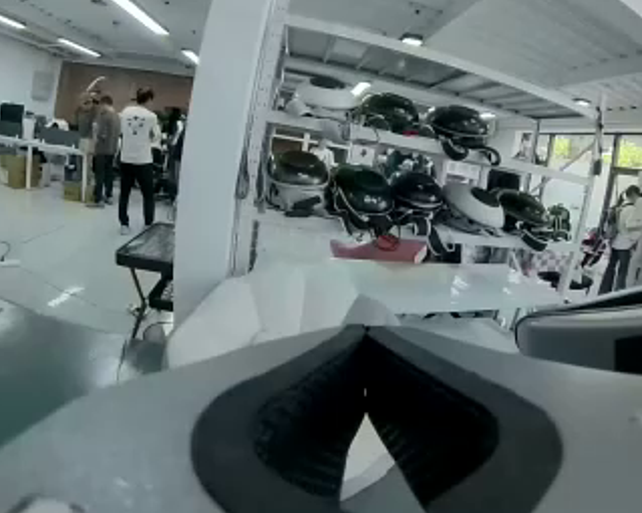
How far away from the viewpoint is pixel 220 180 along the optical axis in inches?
43.51

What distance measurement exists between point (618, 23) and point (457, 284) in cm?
214.7

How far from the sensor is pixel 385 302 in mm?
1516

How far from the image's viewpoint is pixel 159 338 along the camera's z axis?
1.542 meters

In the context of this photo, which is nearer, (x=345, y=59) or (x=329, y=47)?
(x=329, y=47)

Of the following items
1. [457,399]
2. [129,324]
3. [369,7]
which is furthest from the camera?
[369,7]

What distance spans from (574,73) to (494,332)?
10.452ft

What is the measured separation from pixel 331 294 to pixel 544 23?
292.9cm

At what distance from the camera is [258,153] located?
3.840 ft

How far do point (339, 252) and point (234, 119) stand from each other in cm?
146.9

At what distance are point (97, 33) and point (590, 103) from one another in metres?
7.790

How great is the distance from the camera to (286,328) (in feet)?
4.016

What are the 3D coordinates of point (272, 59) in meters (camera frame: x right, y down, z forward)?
(-0.212, -0.766, 1.035)

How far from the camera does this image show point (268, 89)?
1079 millimetres

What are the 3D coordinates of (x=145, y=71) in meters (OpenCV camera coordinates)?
(-3.010, -2.869, 4.113)

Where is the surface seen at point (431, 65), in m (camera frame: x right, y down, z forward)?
(0.550, -0.949, 1.254)

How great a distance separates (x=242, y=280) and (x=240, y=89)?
72.7 cm

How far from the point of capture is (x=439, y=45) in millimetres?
2557

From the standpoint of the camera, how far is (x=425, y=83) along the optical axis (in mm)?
1604

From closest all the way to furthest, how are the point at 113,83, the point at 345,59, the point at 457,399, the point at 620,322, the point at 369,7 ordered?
the point at 457,399 < the point at 620,322 < the point at 345,59 < the point at 369,7 < the point at 113,83

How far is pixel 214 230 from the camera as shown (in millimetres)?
1172

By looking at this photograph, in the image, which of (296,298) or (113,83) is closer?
(296,298)
